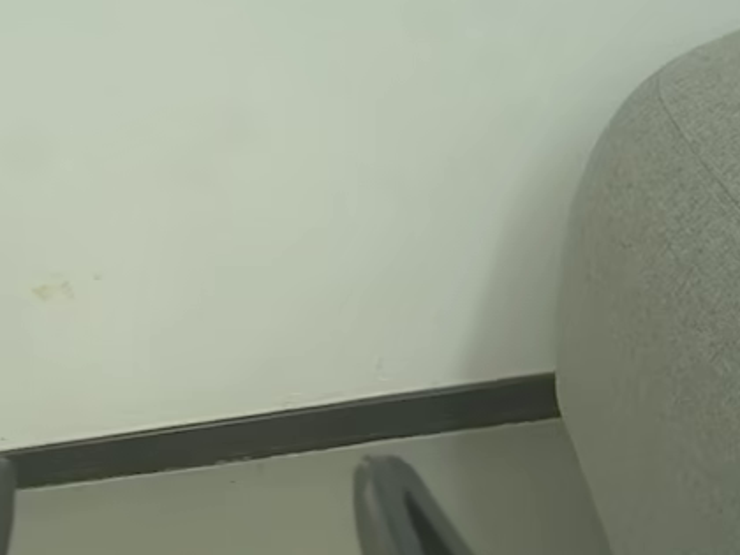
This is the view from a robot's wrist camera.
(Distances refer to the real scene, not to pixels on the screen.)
1. Give me the direct distance from the spot at (x=177, y=349) to the spot at (x=541, y=413).
From the spot at (x=177, y=349) to the spot at (x=541, y=413) it is 297 mm.
2. What depth does the camera see the spot at (x=177, y=349) at?
The spot at (x=177, y=349) appears at a camera distance of 672 mm.
3. how far is it the spot at (x=369, y=189) to the spot at (x=369, y=2)
distance from the spot at (x=369, y=189) to the spot at (x=369, y=2) is roughly 118 mm
4. Taking depth into account, what's the distance between the spot at (x=236, y=263) and the spot at (x=90, y=37)?
The spot at (x=236, y=263) and the spot at (x=90, y=37) are 178 mm apart.
5. Which is nearer to the camera, would you say: the spot at (x=90, y=37) or the spot at (x=236, y=263)?
Looking at the spot at (x=90, y=37) and the spot at (x=236, y=263), what sits nearer the lens is the spot at (x=90, y=37).
6. Quick one: depth of the spot at (x=369, y=189)?
By my estimate, the spot at (x=369, y=189) is 605 mm from the camera.
7. please estimate depth for the spot at (x=369, y=2)
From the lens, the spot at (x=369, y=2) is about 538 mm away.
